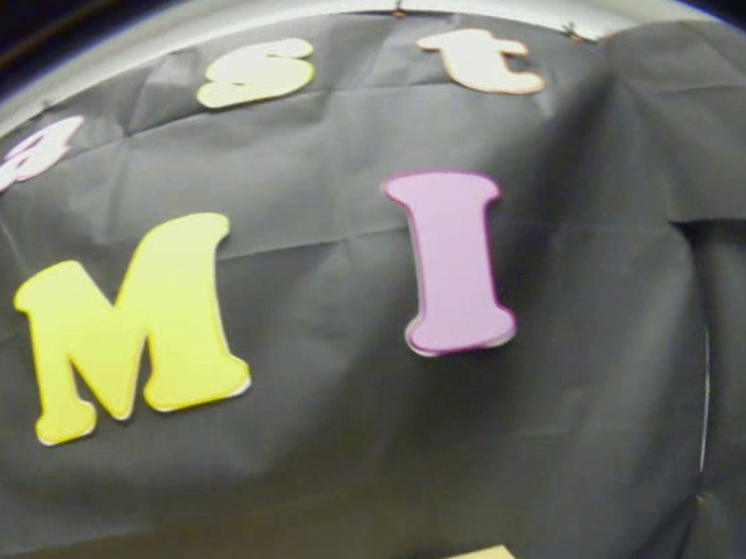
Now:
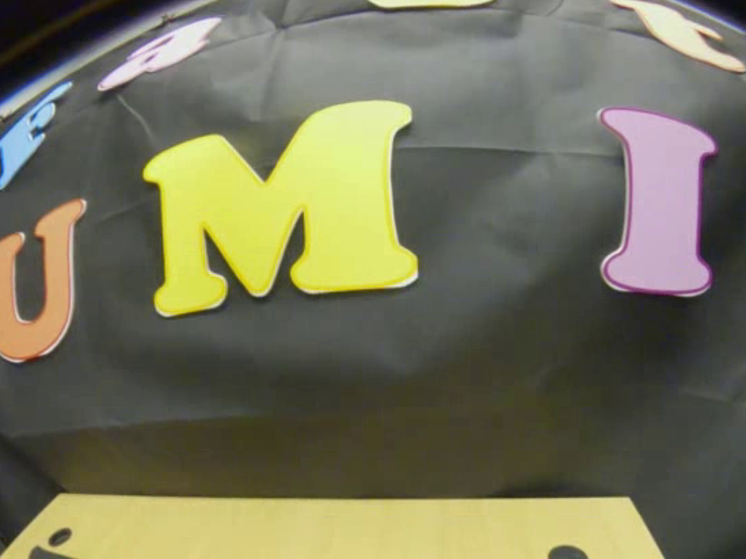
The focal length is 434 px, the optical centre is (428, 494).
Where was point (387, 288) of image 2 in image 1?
[226, 397]
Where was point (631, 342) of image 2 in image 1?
[453, 401]
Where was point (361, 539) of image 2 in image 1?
out of view
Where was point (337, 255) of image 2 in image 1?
[180, 373]
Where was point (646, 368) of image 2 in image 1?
[475, 421]
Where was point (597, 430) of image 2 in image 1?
[447, 490]
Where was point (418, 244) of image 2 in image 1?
[246, 351]
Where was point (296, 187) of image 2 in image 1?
[139, 310]
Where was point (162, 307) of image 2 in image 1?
[44, 437]
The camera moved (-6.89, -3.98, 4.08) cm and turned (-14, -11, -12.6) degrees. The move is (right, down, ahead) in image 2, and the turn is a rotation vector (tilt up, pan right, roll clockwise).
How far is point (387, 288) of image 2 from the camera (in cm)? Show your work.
In image 1: (226, 397)
Lens distortion: too large to triangulate
Estimated depth ≈ 45.2 cm
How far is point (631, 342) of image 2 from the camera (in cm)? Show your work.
In image 1: (453, 401)
Lens distortion: too large to triangulate
Estimated depth ≈ 47.6 cm
